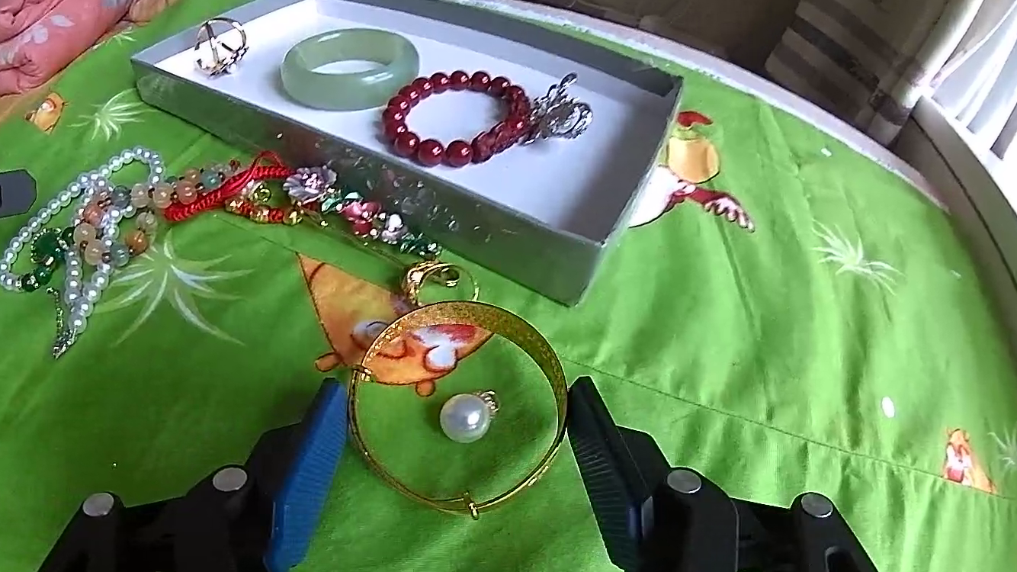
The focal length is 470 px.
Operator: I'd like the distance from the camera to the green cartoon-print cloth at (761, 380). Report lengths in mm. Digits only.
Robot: 141
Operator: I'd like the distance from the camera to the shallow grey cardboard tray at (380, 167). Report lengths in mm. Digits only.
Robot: 160
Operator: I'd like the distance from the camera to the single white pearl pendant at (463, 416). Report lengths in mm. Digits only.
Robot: 121
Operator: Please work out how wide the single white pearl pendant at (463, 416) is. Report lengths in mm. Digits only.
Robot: 15
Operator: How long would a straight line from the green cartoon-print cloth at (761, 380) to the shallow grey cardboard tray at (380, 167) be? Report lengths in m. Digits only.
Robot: 0.158
